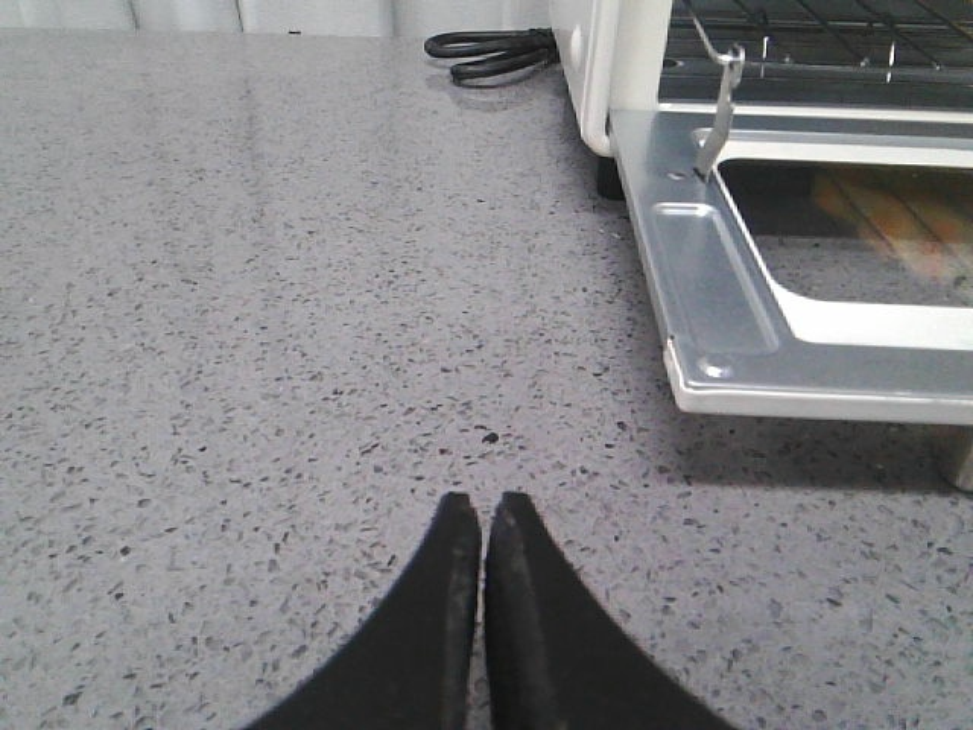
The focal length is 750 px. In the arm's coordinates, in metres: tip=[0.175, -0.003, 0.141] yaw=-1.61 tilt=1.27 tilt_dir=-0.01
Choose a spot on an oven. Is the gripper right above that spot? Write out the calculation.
Oven: pixel (791, 327)
Going straight down, the gripper lands at: (499, 686)
Error right in the image ≈ 0.070 m
Error up in the image ≈ 0.064 m
Image right, in the arm's axes = (cos(yaw), sin(yaw)) = (cos(-1.61), sin(-1.61)) = (-0.039, -0.999)
Image up, in the arm's axes = (-sin(yaw), cos(yaw)) = (0.999, -0.039)
Move = error right × image right + error up × image up = 0.070 × (-0.039, -0.999) + 0.064 × (0.999, -0.039) = (0.061, -0.072) m
Goal = tip + move = (0.175, -0.003) + (0.061, -0.072) = (0.236, -0.075) m
Distance to move = √(0.061² + (-0.072)²) = 0.094 m
Lined up (within 0.02 m)? 0.094 ≥ 0.02, so no
